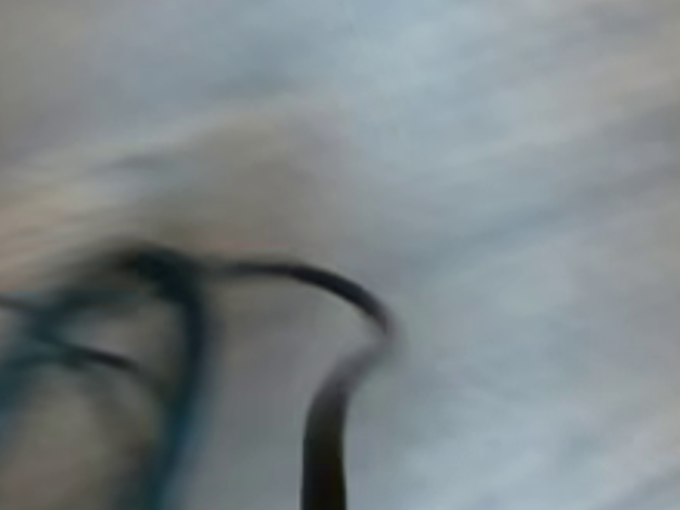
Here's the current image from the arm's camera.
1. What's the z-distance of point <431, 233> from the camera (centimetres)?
36.1 cm
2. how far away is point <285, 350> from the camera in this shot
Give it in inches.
14.3 in
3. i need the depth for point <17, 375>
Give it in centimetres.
36.0 cm
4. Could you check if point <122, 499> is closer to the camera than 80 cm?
yes
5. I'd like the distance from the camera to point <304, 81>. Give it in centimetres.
35.2 cm
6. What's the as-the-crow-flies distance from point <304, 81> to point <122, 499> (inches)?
6.5 in
